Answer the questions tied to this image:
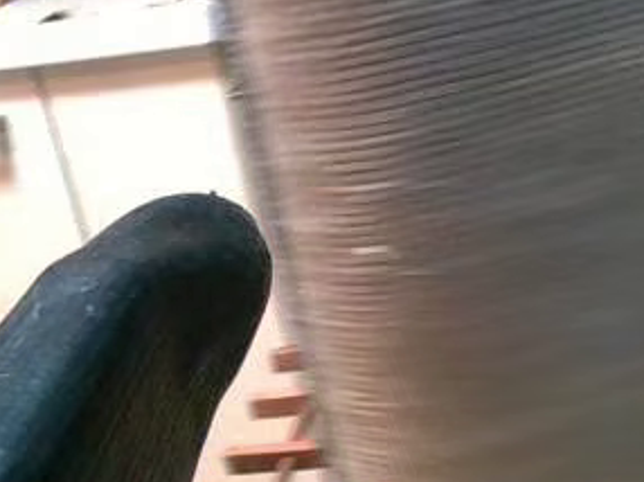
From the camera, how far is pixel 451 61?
103mm

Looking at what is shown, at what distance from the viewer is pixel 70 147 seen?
919 mm

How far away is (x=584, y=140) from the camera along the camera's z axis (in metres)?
0.11

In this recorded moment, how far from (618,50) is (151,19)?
799 millimetres

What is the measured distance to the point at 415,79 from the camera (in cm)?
10.4

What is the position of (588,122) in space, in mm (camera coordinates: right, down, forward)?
(32, -14, 107)

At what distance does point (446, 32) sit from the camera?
10.2 cm

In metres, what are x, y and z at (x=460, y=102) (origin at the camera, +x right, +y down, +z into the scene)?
(0.016, -0.016, 0.105)

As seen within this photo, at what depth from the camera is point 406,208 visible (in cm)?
11.2

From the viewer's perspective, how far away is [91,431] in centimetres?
6.9

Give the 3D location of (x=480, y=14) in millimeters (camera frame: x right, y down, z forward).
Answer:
(18, -26, 101)

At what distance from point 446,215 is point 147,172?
2.705ft

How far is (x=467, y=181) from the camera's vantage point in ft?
0.36

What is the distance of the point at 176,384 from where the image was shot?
0.09 meters
